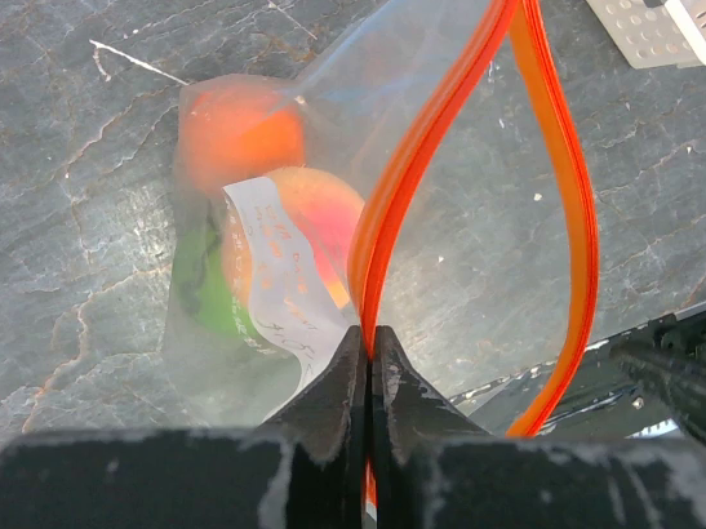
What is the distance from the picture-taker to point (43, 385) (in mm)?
362

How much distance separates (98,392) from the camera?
371 millimetres

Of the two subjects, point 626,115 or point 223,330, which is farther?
point 626,115

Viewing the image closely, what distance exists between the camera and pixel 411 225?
395mm

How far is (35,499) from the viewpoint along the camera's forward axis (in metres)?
0.032

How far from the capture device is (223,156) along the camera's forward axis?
354 millimetres

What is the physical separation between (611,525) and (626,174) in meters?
0.467

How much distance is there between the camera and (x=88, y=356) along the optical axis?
0.364 metres

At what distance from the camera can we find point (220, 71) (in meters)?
0.344

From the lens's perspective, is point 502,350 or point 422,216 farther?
point 502,350

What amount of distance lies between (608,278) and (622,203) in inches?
2.69

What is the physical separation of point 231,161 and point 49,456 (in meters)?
0.338

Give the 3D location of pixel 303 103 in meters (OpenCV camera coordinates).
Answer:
(-0.035, -0.114, 0.362)

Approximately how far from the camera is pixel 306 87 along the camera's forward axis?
359 mm

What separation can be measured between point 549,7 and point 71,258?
0.396 metres

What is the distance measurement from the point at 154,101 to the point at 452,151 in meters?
0.216

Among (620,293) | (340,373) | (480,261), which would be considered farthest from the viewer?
(620,293)

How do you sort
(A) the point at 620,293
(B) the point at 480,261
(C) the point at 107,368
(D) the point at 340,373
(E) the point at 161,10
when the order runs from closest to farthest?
(D) the point at 340,373 < (E) the point at 161,10 < (C) the point at 107,368 < (B) the point at 480,261 < (A) the point at 620,293

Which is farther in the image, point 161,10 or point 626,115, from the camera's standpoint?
point 626,115

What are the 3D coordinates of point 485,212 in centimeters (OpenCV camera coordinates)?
(10.9, -4.3, 40.6)

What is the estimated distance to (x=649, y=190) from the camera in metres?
0.436

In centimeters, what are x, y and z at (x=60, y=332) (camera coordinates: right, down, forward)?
(-20.3, 4.7, 35.7)

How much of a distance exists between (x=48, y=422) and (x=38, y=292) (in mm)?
97
